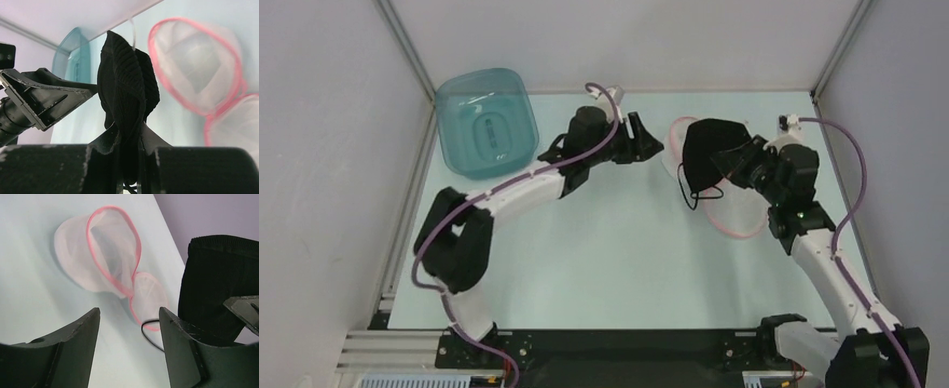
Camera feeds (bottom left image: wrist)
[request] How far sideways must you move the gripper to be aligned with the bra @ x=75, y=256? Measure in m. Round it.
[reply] Left: 0.11 metres.
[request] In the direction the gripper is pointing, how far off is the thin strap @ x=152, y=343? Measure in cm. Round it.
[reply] About 7 centimetres.
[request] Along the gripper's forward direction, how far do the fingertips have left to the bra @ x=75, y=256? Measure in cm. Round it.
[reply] About 17 centimetres.
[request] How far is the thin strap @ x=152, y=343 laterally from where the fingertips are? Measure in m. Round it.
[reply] Right: 0.06 metres.
